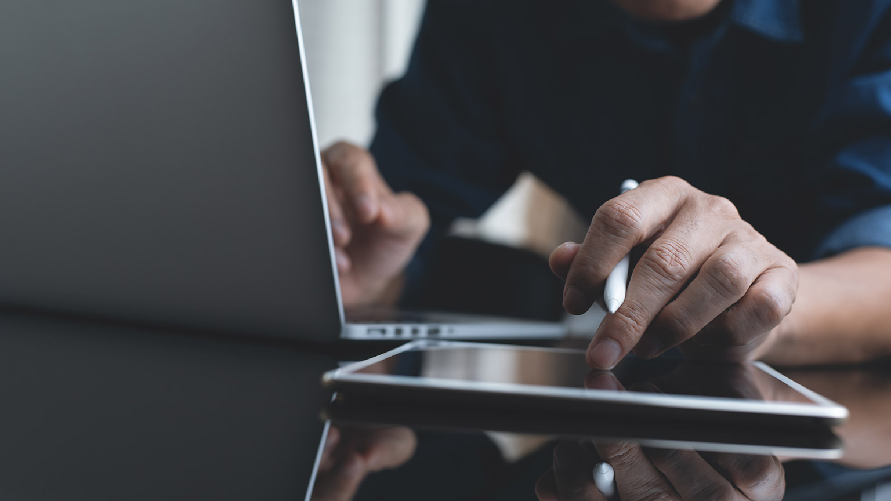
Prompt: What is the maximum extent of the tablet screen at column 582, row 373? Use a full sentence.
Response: Judging from the image, the tablet screen at column 582, row 373 is about 22.2 cm long.

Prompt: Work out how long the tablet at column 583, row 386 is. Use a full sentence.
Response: The true length of the tablet at column 583, row 386, not its pixel size, is 21.7 cm.

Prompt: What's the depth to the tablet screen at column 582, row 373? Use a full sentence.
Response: Relative to the camera, the tablet screen at column 582, row 373 sits at a depth of 32.9 cm.

